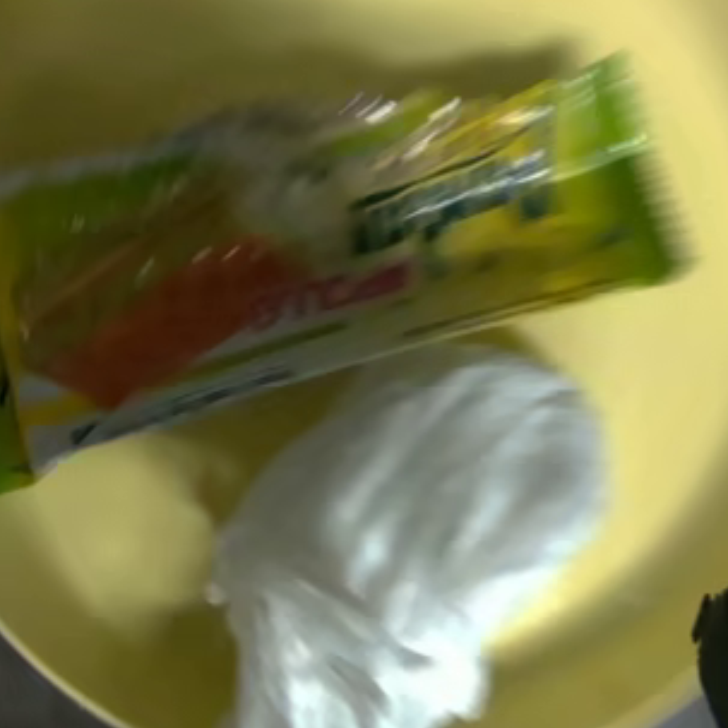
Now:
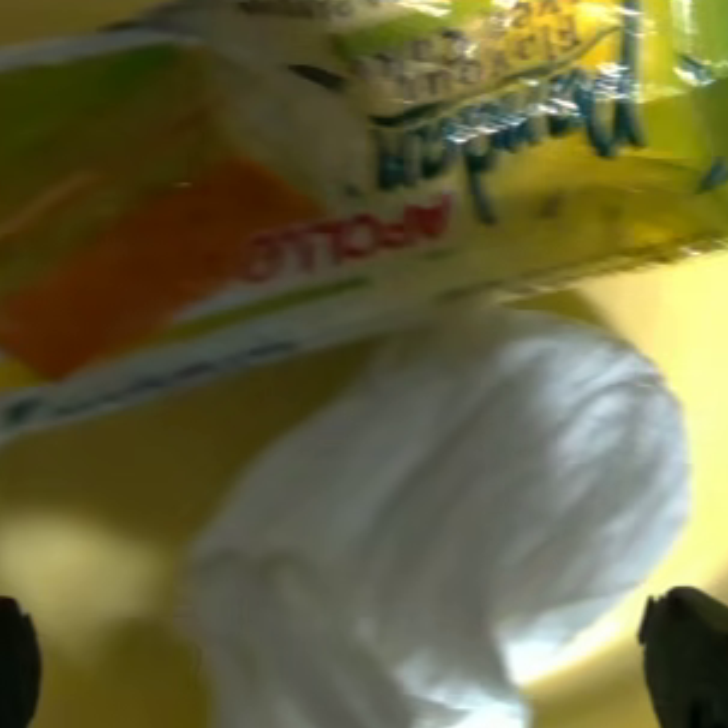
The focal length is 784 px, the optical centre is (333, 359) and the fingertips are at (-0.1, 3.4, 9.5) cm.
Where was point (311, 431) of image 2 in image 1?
[312, 439]
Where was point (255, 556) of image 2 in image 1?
[271, 542]
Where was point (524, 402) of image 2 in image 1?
[473, 416]
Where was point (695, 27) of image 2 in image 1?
[589, 125]
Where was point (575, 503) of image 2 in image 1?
[519, 494]
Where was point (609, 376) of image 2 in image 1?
[538, 393]
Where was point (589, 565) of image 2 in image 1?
[533, 543]
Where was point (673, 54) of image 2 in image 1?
[573, 145]
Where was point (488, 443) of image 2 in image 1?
[448, 449]
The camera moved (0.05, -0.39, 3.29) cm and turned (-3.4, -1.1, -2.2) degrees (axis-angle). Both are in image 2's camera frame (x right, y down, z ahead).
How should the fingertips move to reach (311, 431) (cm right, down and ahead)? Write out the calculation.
Same point in image 1: (312, 439)
Lens distortion: small
With the camera's turn undone = (312, 439) rotated by (3.4, 1.1, 2.2) degrees = (325, 392)
Disparity in y = 392 − 431 = -39 px
Pixels from centre = 392 − 359 = 33 px
Depth = (focal length × move down − pixels from centre × move ahead) / disparity = (784 × (-0.39) − 33 × 3.29) / (-39) = (-305.76 − 108.57) / (-39) = -414.33 / (-39) = 10.6 cm
Right of the camera = (x − centre x) × depth / focal length = (311 − 333) × 10.6 / 784 = -0.3 cm
Down from the camera = (y − centre y) × depth / focal length = (431 − 359) × 10.6 / 784 = 1.0 cm
Offset = (right, down, depth) − fingertips = (-0.3, 1.0, 10.6) − (-0.1, 3.4, 9.5) = (-0.2, -2.4, 1.1) cm
Between the fingers? no
